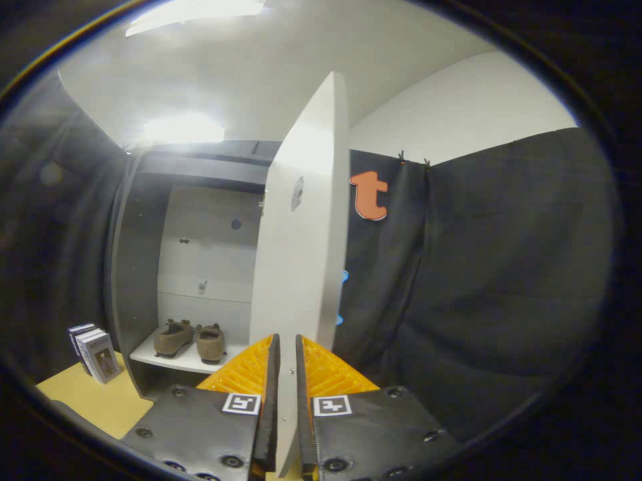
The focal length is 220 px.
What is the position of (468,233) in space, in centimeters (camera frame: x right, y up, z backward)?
(61.3, 4.0, -76.1)

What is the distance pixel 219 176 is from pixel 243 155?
0.081 metres

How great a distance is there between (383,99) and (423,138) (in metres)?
0.771

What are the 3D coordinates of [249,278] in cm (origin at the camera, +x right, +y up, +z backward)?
(-25.2, -15.7, -73.9)

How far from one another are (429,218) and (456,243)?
0.219 meters

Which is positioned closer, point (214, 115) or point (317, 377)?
point (317, 377)

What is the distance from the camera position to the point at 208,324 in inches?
25.99

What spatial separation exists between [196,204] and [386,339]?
42.55 inches

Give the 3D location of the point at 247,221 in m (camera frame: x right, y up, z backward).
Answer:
(-0.264, 0.081, -0.761)

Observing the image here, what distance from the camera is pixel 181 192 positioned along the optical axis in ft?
2.210

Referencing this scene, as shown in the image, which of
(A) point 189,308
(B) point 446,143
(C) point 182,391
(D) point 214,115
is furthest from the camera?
(D) point 214,115

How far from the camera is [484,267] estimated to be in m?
0.655

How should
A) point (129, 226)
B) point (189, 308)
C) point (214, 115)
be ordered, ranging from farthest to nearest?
point (214, 115) > point (189, 308) > point (129, 226)

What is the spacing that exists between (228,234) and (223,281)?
195 mm

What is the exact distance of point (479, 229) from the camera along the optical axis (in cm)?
71.2

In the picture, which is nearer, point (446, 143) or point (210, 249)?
point (210, 249)

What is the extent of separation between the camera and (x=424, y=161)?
1099 millimetres

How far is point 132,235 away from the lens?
407 millimetres

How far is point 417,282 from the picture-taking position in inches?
37.29

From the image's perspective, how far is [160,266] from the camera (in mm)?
619

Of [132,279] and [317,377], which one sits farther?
[132,279]

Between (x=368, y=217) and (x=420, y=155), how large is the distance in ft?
2.092

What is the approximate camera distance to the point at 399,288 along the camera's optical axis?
0.962 meters
